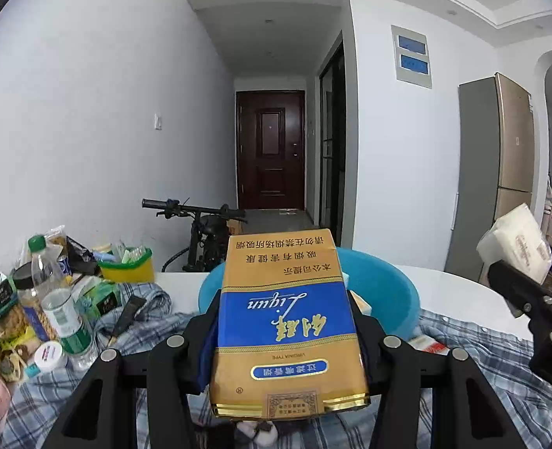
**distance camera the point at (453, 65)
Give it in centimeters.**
roughly 124.1cm

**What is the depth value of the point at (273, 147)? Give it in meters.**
roughly 4.117m

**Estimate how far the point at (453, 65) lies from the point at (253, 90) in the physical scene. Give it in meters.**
roughly 3.339m

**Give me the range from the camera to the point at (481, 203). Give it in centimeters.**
roughly 128.2cm

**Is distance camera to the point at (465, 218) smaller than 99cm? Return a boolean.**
false

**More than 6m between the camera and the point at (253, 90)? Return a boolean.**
false

